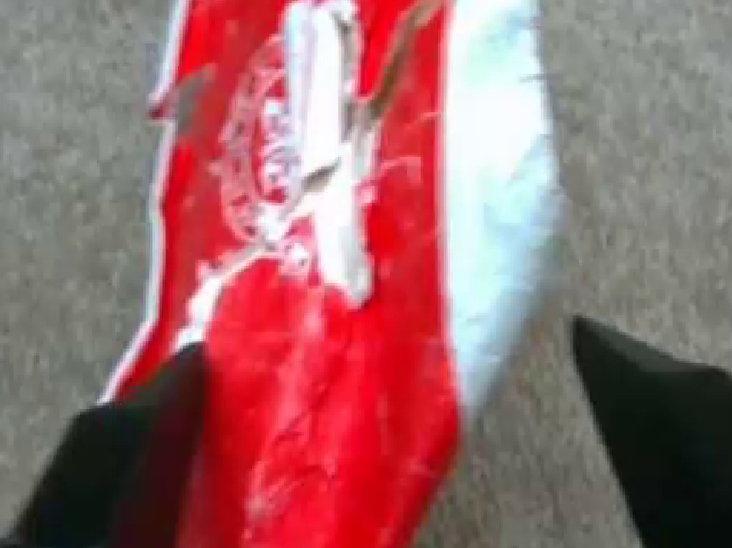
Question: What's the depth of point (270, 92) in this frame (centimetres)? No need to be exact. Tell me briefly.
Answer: From where the picture was taken, point (270, 92) is about 15 centimetres away.

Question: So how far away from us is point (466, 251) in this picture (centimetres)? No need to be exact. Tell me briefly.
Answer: Relative to the camera, point (466, 251) sits at a depth of 12 centimetres.

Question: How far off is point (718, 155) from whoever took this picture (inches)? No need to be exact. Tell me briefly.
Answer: The camera is separated from point (718, 155) by 9 inches.

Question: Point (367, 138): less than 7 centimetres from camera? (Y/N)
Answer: N

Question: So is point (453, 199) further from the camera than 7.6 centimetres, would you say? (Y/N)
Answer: Y

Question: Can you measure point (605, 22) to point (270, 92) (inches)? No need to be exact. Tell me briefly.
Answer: Point (270, 92) lies at a distance from point (605, 22) of about 6 inches.

